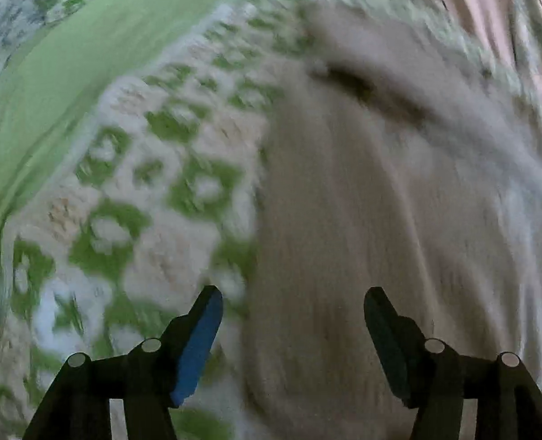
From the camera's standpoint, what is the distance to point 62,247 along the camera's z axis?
0.386ft

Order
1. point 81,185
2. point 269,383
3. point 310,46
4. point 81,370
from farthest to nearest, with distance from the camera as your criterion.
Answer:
point 310,46 > point 81,185 > point 269,383 > point 81,370

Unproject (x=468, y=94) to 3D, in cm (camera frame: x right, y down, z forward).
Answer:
(24.5, -16.0, 25.8)

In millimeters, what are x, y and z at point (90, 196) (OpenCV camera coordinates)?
(-104, -13, 134)

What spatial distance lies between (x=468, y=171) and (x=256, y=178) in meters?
0.19

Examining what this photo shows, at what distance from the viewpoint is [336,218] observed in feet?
0.52

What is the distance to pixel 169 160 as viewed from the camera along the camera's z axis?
0.16 meters

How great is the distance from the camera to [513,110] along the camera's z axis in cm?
29.7

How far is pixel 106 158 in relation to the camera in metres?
0.15

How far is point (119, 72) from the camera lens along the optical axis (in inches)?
6.99

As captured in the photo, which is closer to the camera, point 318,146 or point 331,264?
point 331,264

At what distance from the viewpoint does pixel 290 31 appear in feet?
0.82

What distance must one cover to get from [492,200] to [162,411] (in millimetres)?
280

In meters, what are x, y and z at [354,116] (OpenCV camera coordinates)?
(0.065, -0.082, 0.203)

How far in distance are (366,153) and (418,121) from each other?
0.257 ft

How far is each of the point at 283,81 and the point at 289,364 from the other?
0.20 metres

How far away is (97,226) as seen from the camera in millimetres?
129

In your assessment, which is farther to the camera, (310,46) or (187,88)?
(310,46)

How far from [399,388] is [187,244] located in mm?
113

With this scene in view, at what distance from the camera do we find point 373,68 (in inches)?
8.30

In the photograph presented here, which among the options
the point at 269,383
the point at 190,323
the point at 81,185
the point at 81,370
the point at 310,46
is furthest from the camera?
the point at 310,46

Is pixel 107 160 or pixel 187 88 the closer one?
pixel 107 160

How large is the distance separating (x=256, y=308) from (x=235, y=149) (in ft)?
0.32
